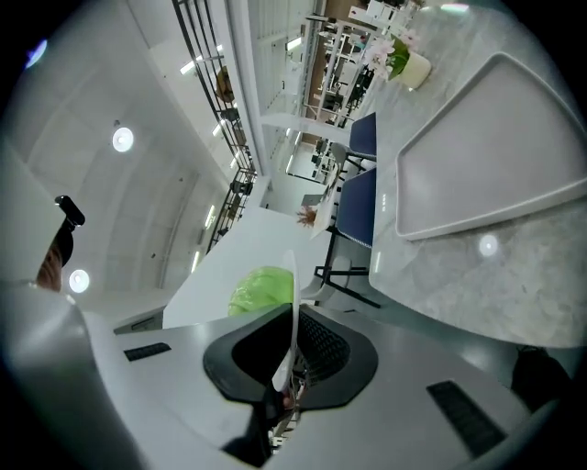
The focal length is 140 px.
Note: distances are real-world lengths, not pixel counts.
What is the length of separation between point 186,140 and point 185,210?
243.8cm

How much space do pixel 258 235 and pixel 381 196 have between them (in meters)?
2.67

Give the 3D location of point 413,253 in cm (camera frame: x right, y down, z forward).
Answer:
(25.4, 3.7, 24.2)

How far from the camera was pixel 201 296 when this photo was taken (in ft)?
8.24

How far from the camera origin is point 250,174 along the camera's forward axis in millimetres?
4797

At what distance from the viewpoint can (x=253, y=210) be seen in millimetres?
3062

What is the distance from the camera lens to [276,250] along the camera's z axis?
9.053 ft

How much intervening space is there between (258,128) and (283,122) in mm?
670

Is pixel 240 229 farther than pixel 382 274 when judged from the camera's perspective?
Yes

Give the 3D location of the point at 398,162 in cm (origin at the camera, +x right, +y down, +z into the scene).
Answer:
(29.7, -21.4, 31.2)

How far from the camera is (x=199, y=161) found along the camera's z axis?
3.98 metres

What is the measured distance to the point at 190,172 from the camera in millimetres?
4100

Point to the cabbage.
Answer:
(260, 288)

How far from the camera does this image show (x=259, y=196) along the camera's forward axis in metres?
4.40

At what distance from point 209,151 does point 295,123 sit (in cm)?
330.2

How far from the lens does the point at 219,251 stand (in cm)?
276.6

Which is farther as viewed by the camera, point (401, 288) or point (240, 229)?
point (240, 229)

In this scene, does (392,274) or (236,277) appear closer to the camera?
(392,274)
